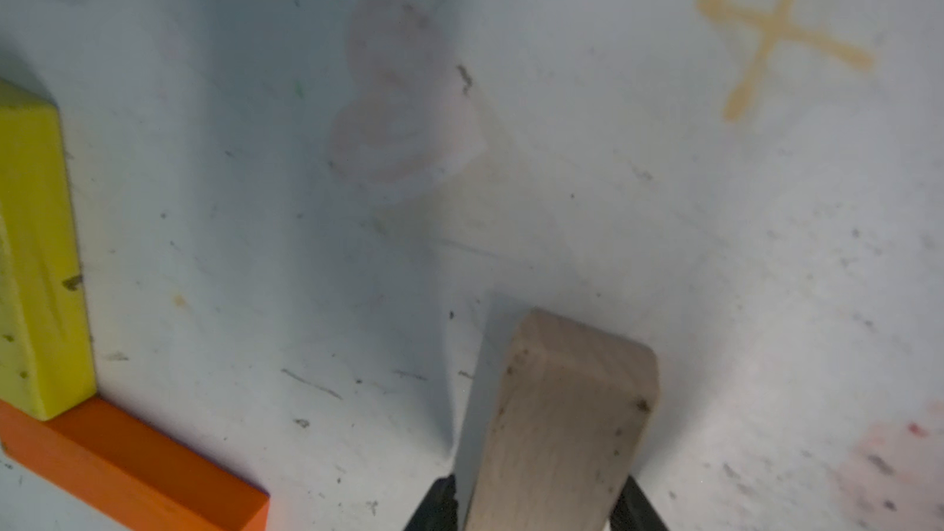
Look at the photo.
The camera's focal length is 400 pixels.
To grasp the orange block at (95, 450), the jaws have to slide left.
Depth-wise, along the approach, the orange block lies in front of the fingers by 0.021 m.
